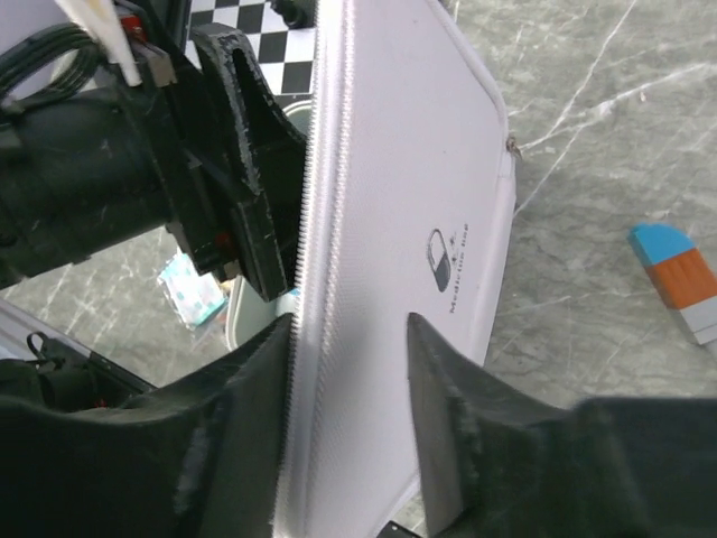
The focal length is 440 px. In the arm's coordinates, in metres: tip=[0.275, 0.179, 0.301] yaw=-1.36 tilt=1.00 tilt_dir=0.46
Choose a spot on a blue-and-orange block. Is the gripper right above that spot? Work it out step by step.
Blue-and-orange block: pixel (680, 275)
Spot straight below the gripper: (351, 321)
Offset right in the image ~ 0.160 m
Offset up in the image ~ 0.026 m
Image right, in the arm's axes = (cos(yaw), sin(yaw)) = (cos(-1.36), sin(-1.36)) = (0.209, -0.978)
Image up, in the arm's axes = (-sin(yaw), cos(yaw)) = (0.978, 0.209)
Move = offset right * image right + offset up * image up = 0.160 * (0.209, -0.978) + 0.026 * (0.978, 0.209) = (0.059, -0.151) m
Goal = tip + move = (0.275, 0.179) + (0.059, -0.151) = (0.334, 0.028) m
Distance to move = sqrt(0.059**2 + (-0.151)**2) = 0.162 m
Lined up (within 0.02 m)? 0.162 >= 0.02, so no
